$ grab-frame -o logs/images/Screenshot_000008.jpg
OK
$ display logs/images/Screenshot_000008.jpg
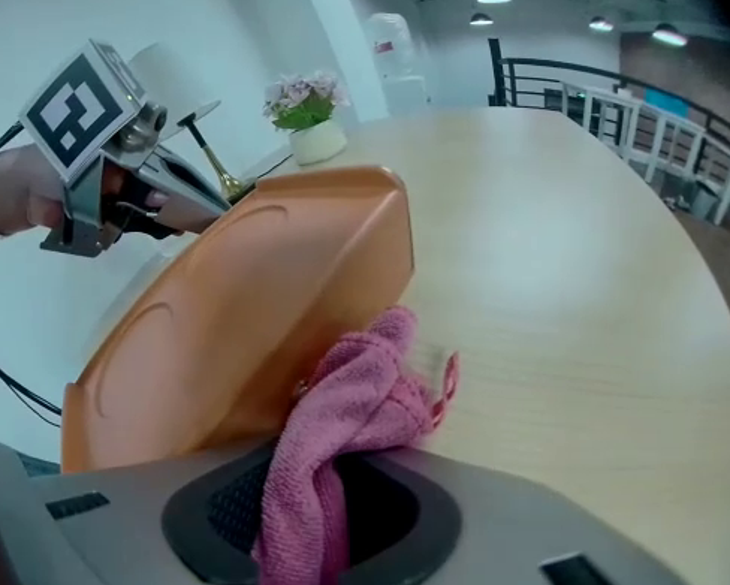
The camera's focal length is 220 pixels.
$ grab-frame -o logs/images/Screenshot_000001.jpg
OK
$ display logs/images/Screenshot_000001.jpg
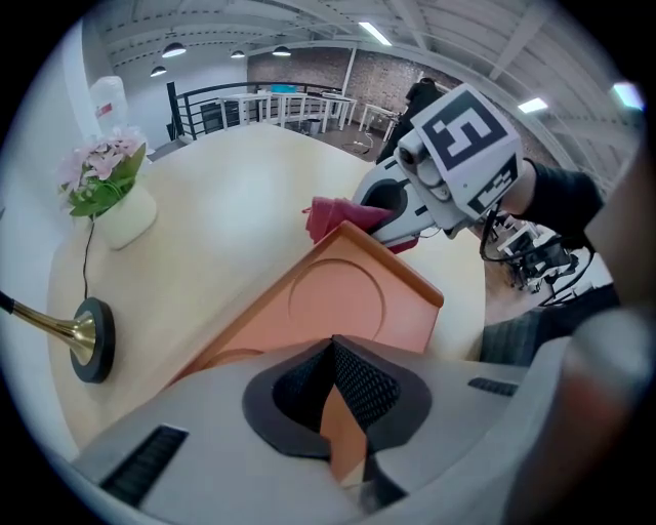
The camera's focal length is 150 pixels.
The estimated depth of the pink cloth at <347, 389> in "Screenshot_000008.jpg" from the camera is 7.7 cm.
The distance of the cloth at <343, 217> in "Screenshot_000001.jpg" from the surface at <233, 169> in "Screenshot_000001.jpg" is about 34.5 cm.
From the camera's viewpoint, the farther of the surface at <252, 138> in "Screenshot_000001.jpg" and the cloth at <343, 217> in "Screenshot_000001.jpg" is the surface at <252, 138> in "Screenshot_000001.jpg".
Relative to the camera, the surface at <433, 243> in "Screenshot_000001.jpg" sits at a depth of 30.8 cm.
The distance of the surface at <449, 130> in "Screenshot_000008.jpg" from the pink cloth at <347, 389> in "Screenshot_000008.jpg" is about 53.3 cm.
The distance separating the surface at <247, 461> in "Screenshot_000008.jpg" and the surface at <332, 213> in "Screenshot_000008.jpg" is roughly 12.8 cm.
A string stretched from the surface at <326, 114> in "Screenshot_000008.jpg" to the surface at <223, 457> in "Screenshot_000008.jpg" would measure 56.3 cm.
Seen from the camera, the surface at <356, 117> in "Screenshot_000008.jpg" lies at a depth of 96.4 cm.
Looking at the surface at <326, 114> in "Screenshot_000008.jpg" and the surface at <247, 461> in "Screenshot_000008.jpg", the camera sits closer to the surface at <247, 461> in "Screenshot_000008.jpg".
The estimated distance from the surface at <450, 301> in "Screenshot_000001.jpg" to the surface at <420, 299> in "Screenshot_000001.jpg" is 16.7 cm.
